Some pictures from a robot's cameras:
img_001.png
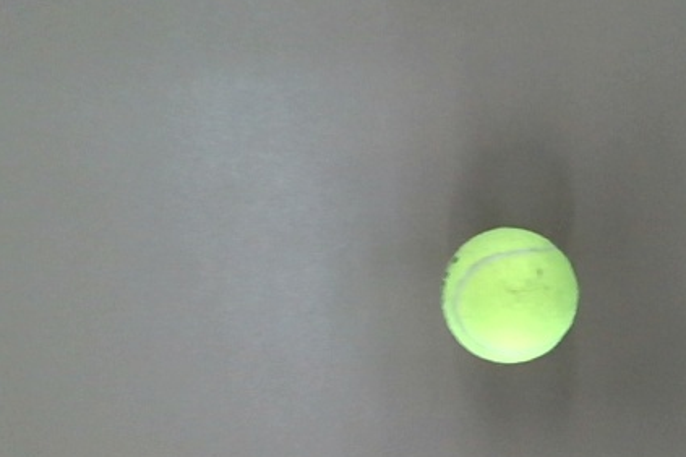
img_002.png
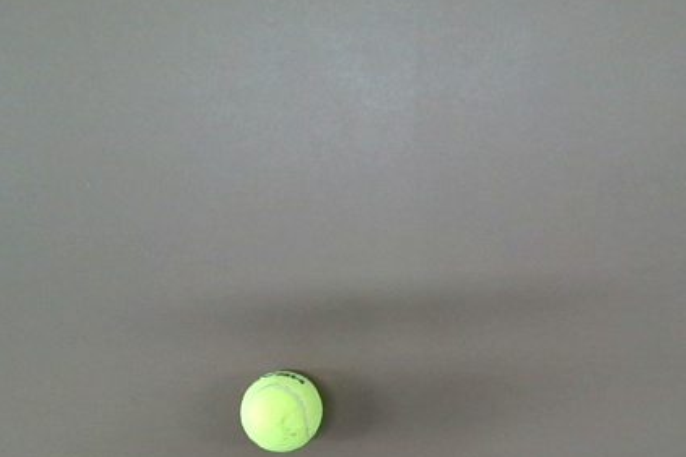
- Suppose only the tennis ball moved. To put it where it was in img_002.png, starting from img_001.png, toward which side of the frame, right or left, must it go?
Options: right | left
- left
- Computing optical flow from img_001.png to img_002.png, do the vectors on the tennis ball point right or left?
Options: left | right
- left
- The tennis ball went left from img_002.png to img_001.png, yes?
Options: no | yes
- no
